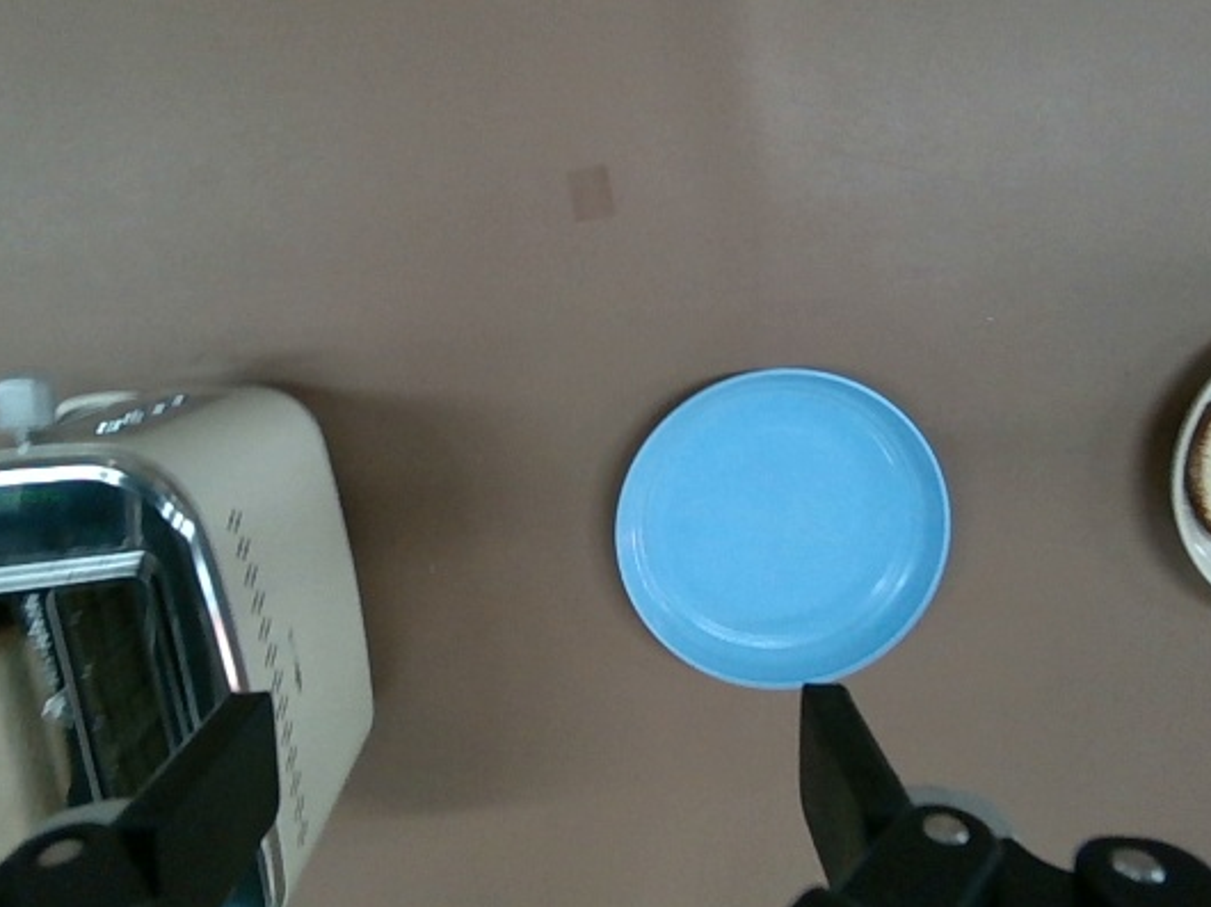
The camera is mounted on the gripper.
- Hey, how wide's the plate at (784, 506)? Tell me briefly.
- 19.9 centimeters wide.
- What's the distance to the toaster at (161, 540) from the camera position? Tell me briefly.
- 36.0 centimeters or so.
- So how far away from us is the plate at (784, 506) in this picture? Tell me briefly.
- It's about 53.8 centimeters away.
